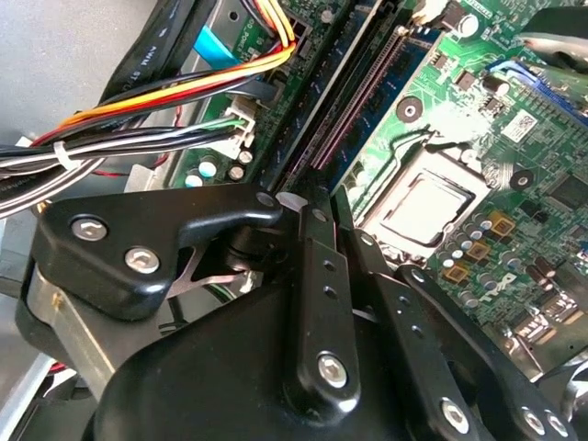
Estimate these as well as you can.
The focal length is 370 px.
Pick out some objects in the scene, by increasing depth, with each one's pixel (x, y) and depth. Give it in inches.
1. black sleeved cable: [168, 36]; 3.8 in
2. white cable tie: [62, 155]; 4.3 in
3. multicolored power cable: [276, 18]; 4.3 in
4. blue flat cable: [208, 45]; 4.3 in
5. green motherboard: [312, 21]; 5.4 in
6. blue RAM module: [514, 69]; 5.6 in
7. green motherboard: [534, 156]; 7.0 in

